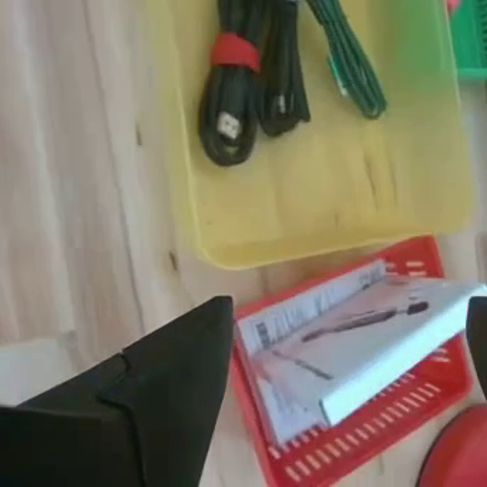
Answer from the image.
Q: What is the fingertip distance to the red basket at pixel (313,460)? A rough figure will do. Reply in plain English.
A: The gap is 8 in.
